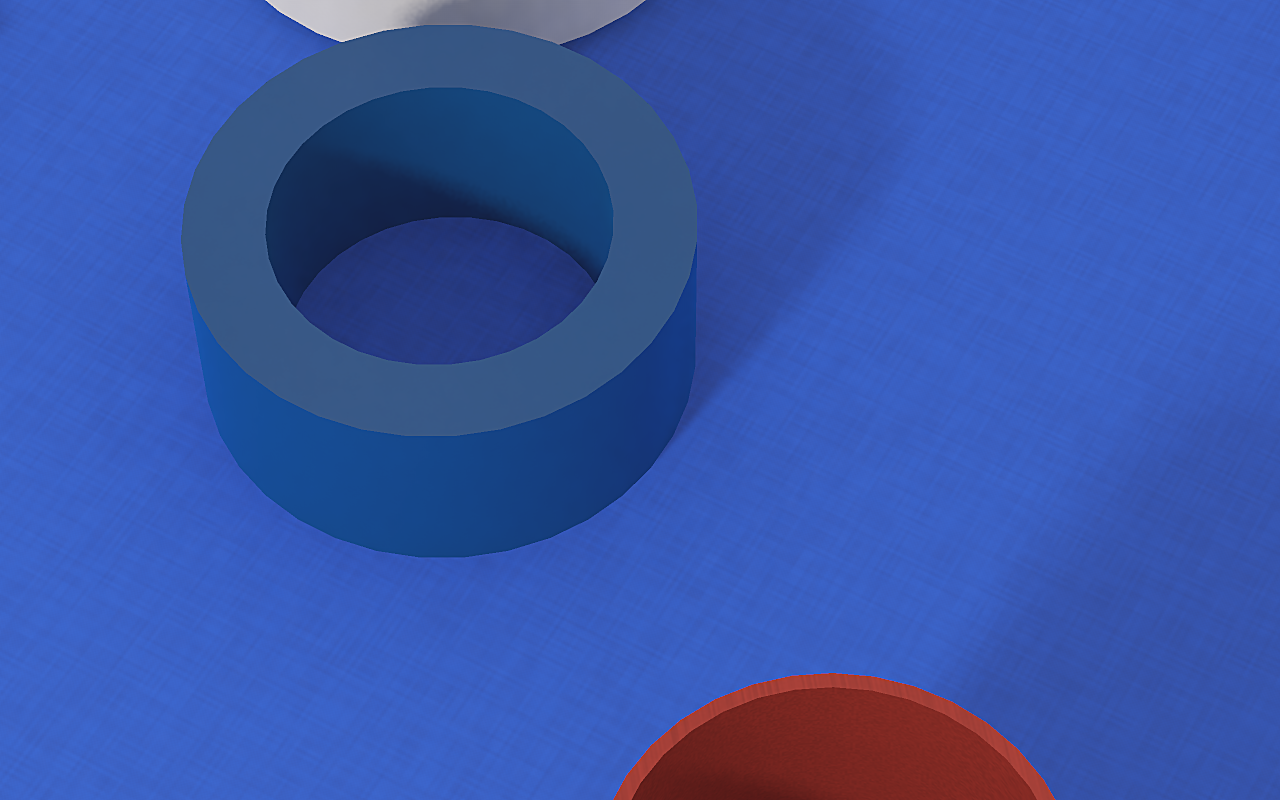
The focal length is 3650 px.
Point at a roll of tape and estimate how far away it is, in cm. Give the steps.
Location: (424, 159)
Endpoints: (439, 25), (439, 556)
Size in pixels = 556 - 25 = 531 px
Actual size ≈ 12.2 cm
Distance = focal length * actual size / size in pixels = 3650 * 12.2 / 531 = 83.9 cm
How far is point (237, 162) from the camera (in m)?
0.81
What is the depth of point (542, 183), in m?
0.84
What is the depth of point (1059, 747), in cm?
77.7
